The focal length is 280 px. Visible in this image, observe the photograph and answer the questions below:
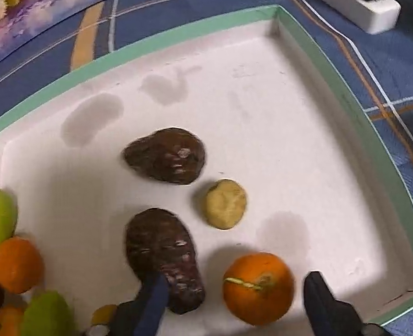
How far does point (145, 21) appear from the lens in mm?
265

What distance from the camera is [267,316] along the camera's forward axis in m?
0.11

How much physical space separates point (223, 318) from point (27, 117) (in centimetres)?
23.6

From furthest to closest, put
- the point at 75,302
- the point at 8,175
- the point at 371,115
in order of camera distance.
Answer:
1. the point at 8,175
2. the point at 371,115
3. the point at 75,302

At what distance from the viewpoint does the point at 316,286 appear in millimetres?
92

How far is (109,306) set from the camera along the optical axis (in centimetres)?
13.3

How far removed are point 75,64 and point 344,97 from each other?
245 mm

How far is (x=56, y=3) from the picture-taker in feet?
1.01

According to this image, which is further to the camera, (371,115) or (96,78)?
(96,78)

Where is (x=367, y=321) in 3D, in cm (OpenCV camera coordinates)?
(8.4, 7.8, 11.3)

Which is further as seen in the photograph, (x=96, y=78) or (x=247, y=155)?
(x=96, y=78)

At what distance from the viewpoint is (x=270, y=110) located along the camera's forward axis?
187mm

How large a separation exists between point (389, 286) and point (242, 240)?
0.09 m

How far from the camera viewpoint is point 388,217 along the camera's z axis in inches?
5.29

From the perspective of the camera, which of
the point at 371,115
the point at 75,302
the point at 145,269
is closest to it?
the point at 145,269

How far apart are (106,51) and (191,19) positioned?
87mm

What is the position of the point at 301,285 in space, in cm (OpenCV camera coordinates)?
(5.0, 6.2, 13.5)

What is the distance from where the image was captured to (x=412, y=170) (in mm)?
151

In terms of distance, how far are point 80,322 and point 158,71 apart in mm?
196

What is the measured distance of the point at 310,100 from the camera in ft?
0.61

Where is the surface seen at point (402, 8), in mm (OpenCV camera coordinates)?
(222, -201, 233)

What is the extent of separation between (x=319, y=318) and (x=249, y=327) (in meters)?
0.06
